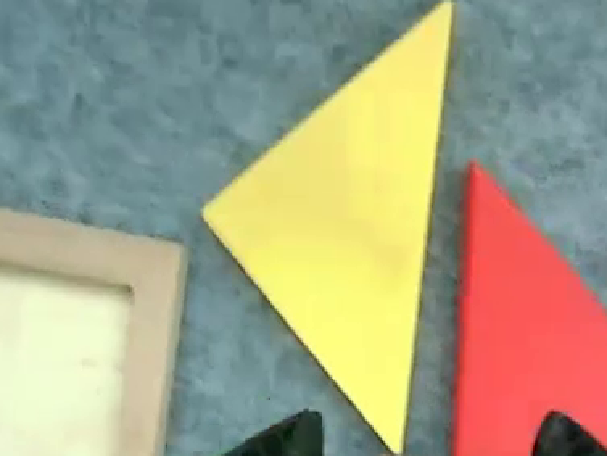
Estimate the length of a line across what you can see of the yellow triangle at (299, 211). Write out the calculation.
True span ≈ 4.8 cm
Edge pixels: (209, 201), (428, 227)
Span in pixels = √((428 - 209)² + (227 - 201)²) = 221 px
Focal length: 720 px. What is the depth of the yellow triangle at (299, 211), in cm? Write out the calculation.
Distance from the camera = focal length · true span / span in pixels = 720 · 4.8 / 221 = 15.6 cm
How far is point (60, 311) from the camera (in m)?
0.17
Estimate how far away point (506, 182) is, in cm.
16.3
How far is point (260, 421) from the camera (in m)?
0.17
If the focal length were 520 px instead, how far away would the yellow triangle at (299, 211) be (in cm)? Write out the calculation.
Distance from the camera = focal length · true span / span in pixels = 520 · 4.8 / 221 = 11.3 cm
